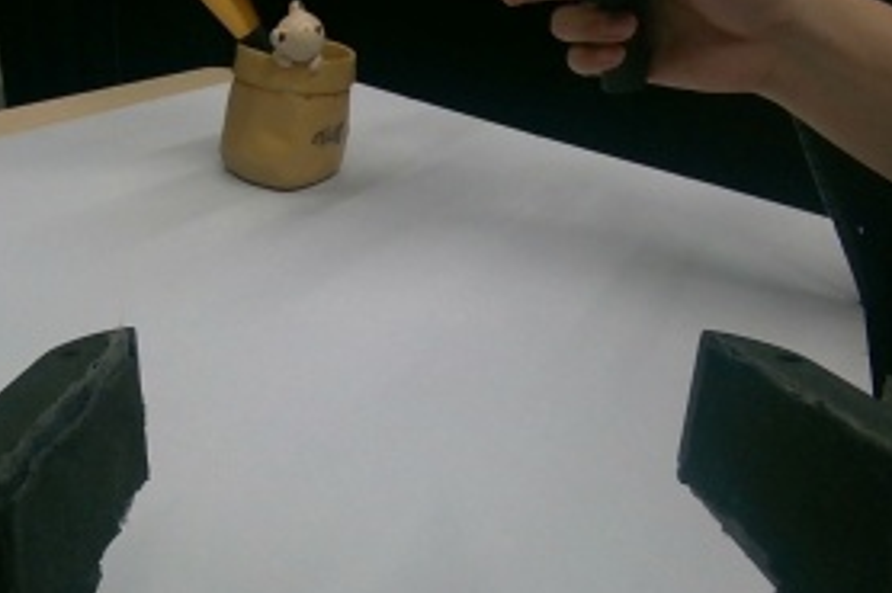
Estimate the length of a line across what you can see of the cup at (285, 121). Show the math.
True size ≈ 7.2 cm
Opposite edges: (278, 188), (293, 64)
Size in the image = √((293 − 278)² + (188 − 64)²) = 125 px
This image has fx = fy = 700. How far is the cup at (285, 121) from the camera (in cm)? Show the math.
Distance from the camera = focal length × true size / size in the image = 700 × 7.2 / 125 = 40.3 cm
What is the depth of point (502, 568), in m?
0.218
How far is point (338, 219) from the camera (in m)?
0.408
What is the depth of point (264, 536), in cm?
21.5
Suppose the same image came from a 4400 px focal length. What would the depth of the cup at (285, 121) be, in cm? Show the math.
Distance from the camera = focal length × true size / size in the image = 4400 × 7.2 / 125 = 253.4 cm
